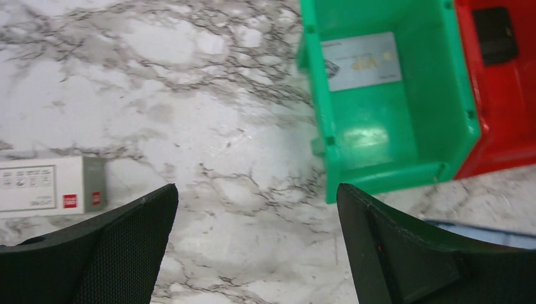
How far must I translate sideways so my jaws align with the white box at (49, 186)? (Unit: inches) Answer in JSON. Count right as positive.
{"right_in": -7.9}
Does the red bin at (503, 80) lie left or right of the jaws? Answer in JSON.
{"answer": "right"}
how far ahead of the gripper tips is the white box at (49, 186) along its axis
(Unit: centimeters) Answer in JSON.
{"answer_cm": 6.1}
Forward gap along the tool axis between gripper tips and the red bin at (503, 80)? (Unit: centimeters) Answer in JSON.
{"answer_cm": 16.2}
